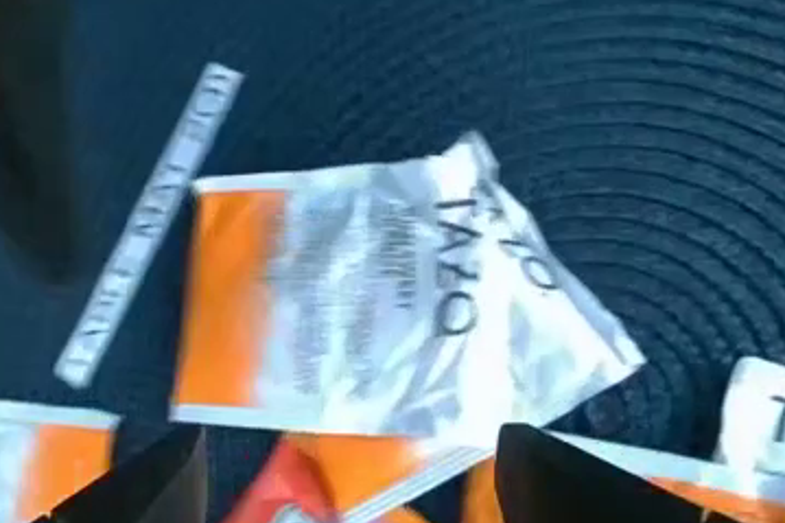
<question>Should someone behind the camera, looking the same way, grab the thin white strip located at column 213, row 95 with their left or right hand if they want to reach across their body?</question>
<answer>Right</answer>
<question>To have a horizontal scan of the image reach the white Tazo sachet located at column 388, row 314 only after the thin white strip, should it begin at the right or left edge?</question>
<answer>Left</answer>
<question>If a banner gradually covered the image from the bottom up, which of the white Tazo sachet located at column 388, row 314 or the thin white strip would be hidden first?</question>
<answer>The white Tazo sachet</answer>
